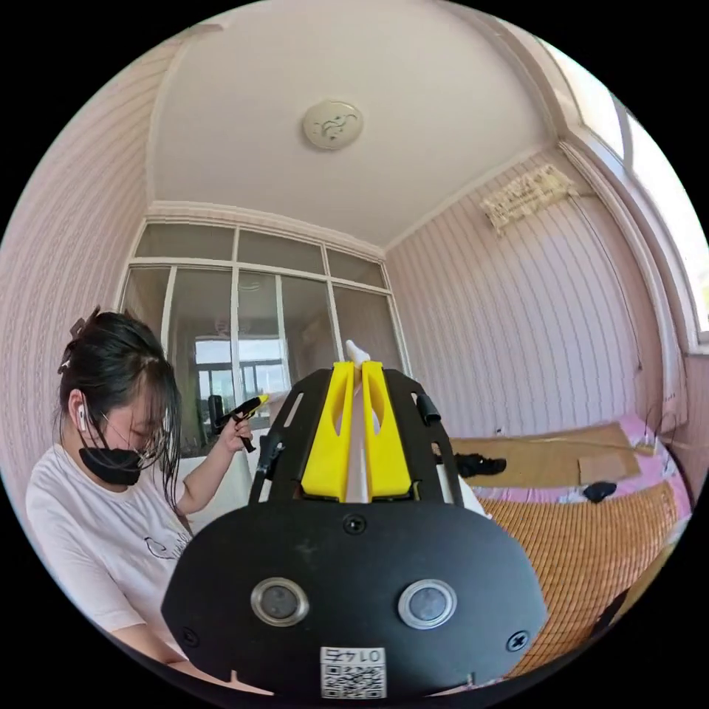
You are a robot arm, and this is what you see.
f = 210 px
Q: distance from camera to the surface at <386, 478>?
A: 0.06m
Q: What distance separates the surface at <461, 275> from the camera?
A: 1.96m
Q: please estimate depth for the surface at <509, 224>
A: 1.45m
Q: The surface at <408, 367> from the surface at <484, 425>, distance?
A: 1.15m
Q: Give the 3D distance separating the surface at <461, 275> and the surface at <504, 244>.
A: 0.58m
Q: Estimate depth: the surface at <365, 341>.
A: 2.48m
